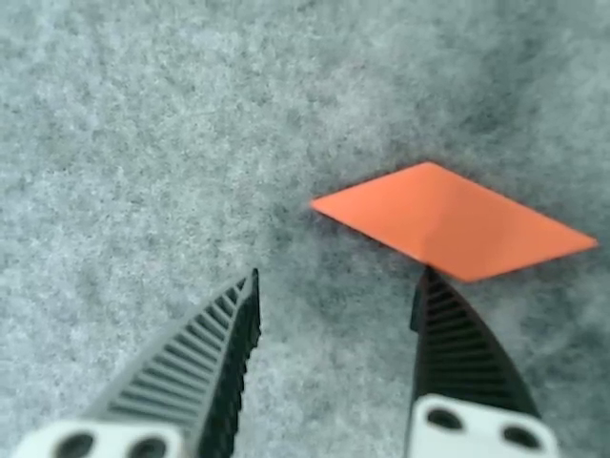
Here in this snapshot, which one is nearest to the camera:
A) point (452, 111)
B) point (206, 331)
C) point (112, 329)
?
point (206, 331)

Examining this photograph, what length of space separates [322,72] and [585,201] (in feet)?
0.27

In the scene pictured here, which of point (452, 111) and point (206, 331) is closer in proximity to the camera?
point (206, 331)

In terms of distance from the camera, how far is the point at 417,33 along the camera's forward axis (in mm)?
119

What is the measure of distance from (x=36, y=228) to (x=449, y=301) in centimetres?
12.9

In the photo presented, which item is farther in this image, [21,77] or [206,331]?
[21,77]

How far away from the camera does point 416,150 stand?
4.85 inches

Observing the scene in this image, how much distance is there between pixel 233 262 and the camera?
13.4 centimetres

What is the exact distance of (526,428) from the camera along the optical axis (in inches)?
2.63

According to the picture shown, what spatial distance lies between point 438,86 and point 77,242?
12.1 centimetres

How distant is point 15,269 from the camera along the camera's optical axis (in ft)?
0.47

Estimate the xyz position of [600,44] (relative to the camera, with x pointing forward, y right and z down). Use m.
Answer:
(0.115, 0.080, -0.050)

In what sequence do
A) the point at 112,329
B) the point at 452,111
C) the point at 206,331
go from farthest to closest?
the point at 112,329 > the point at 452,111 > the point at 206,331

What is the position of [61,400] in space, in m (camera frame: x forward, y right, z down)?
(0.146, -0.082, 0.057)

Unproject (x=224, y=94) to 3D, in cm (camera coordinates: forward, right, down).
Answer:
(12.8, -2.4, -4.0)

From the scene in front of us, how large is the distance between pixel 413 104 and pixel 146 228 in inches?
3.51

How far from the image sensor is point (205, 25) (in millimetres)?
126

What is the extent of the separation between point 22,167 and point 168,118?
0.170ft

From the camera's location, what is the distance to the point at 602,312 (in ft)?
0.40

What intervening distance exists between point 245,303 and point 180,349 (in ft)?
0.07

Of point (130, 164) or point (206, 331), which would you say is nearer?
point (206, 331)

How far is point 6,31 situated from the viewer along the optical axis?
13.2 cm

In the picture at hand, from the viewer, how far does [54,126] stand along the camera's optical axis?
0.14 metres
